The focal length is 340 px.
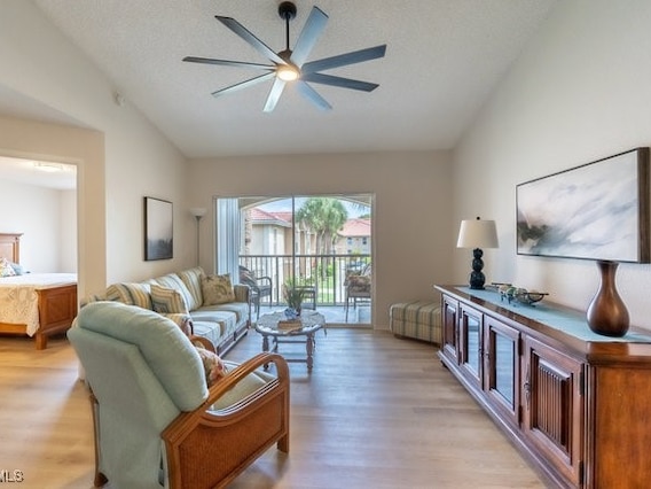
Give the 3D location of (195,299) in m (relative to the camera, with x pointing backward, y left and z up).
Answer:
(-4.10, 1.58, -0.66)

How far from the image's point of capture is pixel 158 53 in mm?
2897

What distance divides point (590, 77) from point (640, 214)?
0.97 m

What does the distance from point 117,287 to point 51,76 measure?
1.70 metres

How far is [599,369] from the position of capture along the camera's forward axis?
1.49 meters

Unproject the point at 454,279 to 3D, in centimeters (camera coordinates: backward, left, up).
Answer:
(-462, -169, -46)

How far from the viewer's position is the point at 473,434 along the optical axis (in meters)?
2.27

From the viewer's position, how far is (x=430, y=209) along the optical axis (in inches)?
187

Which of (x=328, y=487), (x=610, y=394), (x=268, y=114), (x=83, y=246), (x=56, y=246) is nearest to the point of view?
(x=610, y=394)

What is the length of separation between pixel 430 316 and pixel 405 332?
412mm

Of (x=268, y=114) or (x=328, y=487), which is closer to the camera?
(x=328, y=487)

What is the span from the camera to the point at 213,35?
2.74 m

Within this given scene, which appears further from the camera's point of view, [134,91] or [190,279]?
[190,279]

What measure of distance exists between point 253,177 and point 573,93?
3650 millimetres

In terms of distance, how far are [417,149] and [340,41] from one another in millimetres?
2204

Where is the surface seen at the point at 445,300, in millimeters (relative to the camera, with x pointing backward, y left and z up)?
(-3388, -1149, -536)

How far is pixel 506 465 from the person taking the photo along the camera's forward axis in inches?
77.9

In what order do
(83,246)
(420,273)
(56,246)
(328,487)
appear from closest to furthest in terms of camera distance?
(328,487) < (83,246) < (420,273) < (56,246)

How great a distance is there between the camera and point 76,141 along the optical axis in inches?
117

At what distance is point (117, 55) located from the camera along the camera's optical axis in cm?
291

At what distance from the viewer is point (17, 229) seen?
5.83m

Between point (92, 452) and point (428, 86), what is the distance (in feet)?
13.0

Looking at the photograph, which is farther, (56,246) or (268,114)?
(56,246)
